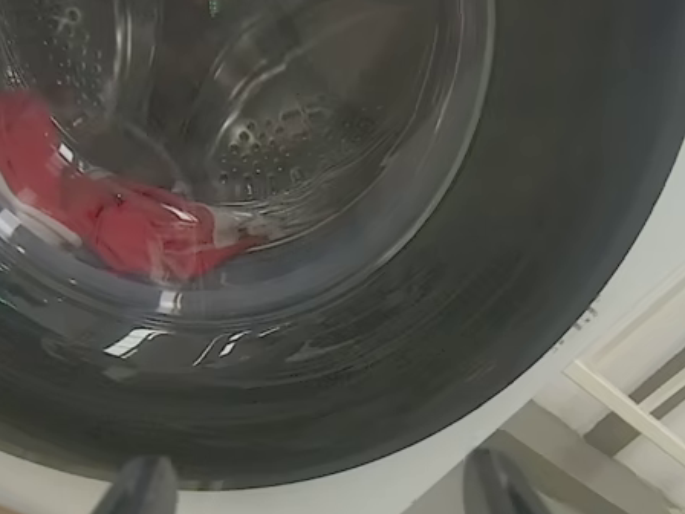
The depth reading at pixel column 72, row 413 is 40.4 cm.
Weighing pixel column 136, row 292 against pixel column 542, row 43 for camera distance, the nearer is pixel column 542, row 43.
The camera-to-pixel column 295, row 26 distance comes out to 41.2 cm.
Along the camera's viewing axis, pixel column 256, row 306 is 43.9 cm out.
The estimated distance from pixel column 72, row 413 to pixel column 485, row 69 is 28.1 cm.
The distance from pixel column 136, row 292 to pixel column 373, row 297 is 14.1 cm.
